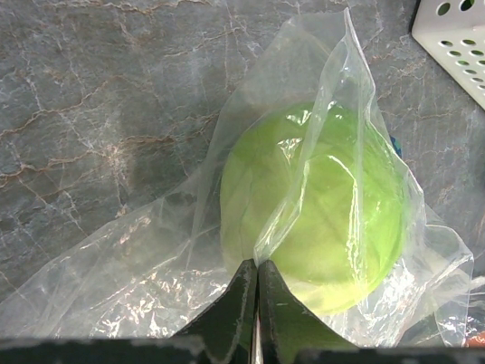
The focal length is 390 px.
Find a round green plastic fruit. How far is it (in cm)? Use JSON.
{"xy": [335, 255], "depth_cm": 14.3}
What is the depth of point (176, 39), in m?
0.17
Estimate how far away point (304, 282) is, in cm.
14.3
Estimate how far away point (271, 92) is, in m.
0.21
